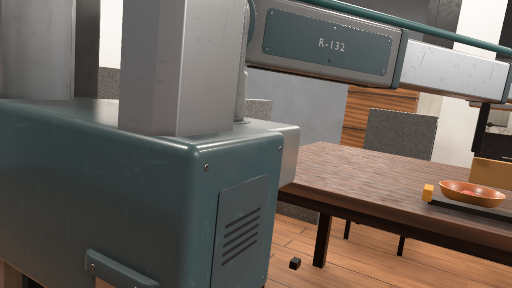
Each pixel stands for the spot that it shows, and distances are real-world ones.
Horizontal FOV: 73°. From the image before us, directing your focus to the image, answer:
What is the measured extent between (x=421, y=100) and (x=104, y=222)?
4621mm

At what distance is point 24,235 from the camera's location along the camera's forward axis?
33.1 cm

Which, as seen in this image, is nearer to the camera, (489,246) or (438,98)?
(489,246)

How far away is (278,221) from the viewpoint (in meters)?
2.779

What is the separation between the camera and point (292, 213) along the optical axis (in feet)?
9.447

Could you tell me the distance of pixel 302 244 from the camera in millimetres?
2411

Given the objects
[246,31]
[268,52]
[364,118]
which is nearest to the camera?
[246,31]

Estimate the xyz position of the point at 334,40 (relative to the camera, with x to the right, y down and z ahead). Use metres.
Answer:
(0.115, -0.151, 0.502)

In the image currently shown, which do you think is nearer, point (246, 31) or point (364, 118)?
point (246, 31)

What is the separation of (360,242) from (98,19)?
8.105 ft

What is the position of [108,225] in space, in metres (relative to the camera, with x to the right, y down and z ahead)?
(-0.115, 0.064, 0.268)

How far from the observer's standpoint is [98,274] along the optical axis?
0.880 feet

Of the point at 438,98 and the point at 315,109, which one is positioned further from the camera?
the point at 315,109

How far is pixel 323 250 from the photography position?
208.6 cm

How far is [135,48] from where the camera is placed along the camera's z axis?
0.243m

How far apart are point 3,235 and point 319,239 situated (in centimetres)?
192.0

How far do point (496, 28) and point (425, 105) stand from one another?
169.6 centimetres

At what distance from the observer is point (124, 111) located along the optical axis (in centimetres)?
25.4

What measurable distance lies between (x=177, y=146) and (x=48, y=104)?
0.212 m

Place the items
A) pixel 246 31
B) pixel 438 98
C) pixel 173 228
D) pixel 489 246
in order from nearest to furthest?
pixel 173 228, pixel 246 31, pixel 489 246, pixel 438 98

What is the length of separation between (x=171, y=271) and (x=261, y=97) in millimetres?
6314

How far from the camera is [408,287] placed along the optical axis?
2.004 metres

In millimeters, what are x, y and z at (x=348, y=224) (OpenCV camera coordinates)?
(688, 598, 2553)
